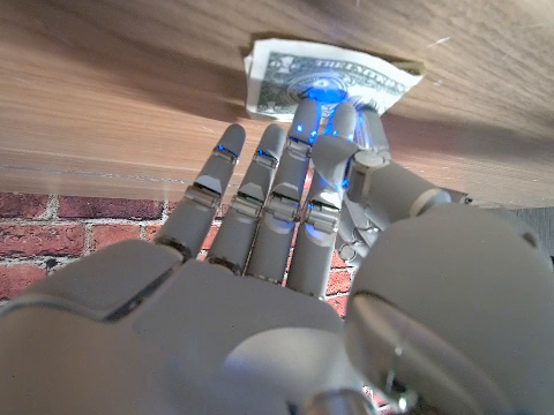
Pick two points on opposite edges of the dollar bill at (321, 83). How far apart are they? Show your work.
Real size ~ 7.7 cm
Edge pixels: (247, 77), (408, 90)
Size in the image = sqrt((408 - 247)**2 + (90 - 77)**2) = 162 px
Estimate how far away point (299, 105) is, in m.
0.125
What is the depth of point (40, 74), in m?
0.120
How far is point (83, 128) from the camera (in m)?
0.178
